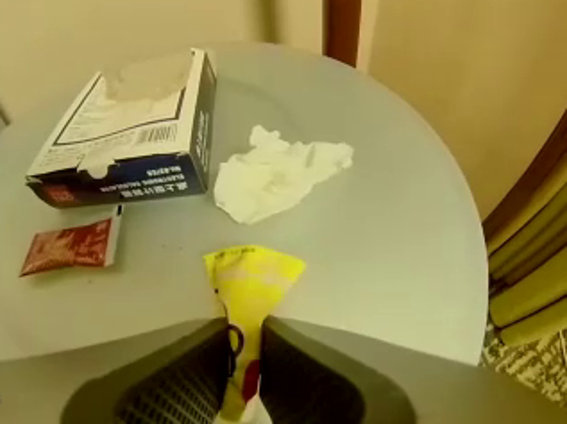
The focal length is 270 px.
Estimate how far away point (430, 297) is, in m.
0.122
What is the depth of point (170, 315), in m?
0.131
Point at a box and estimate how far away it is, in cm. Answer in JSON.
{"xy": [129, 145], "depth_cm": 15.9}
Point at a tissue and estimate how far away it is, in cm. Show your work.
Location: (283, 174)
Opposite edges: (252, 129), (301, 200)
Apparent size = √((301 − 252)² + (200 − 129)²) = 86 px
Actual size ≈ 5.3 cm
Distance = focal length × actual size ÷ apparent size = 270 × 5.3 ÷ 86 = 16.6 cm
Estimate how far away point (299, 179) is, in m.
0.166
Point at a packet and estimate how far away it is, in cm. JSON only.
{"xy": [70, 247], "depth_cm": 15.2}
